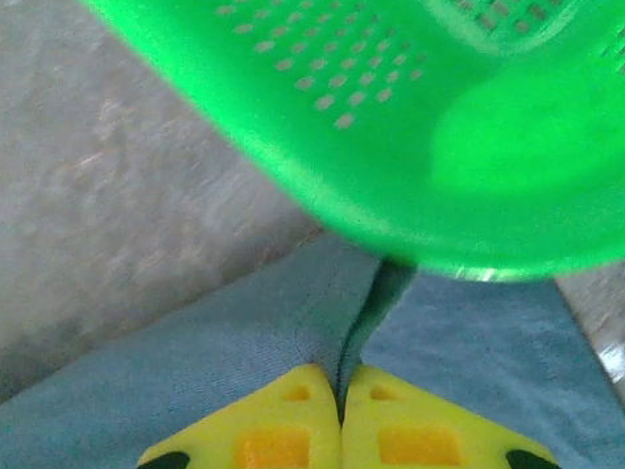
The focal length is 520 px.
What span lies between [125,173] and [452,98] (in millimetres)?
194

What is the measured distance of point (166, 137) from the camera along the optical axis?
0.262 metres

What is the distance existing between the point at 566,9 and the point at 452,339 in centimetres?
14.3

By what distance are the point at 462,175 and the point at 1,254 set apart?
0.344 metres

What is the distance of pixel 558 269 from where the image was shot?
104mm

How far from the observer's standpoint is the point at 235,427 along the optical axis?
7.3 cm

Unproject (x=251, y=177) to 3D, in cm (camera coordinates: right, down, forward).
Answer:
(-2.9, -2.8, 24.9)

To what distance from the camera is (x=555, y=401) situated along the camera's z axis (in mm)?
220

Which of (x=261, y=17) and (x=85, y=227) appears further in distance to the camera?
(x=85, y=227)

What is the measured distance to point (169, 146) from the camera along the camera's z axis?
26.4 cm

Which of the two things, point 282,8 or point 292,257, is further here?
point 292,257

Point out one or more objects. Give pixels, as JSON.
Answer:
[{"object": "cloth", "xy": [181, 389]}]

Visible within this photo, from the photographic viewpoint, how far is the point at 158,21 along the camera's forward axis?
124mm

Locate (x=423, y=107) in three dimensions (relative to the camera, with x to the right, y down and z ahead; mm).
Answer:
(33, -38, 149)

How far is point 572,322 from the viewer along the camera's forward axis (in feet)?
0.673

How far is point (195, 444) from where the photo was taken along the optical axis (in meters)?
0.069

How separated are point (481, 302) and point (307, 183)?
13.0 cm
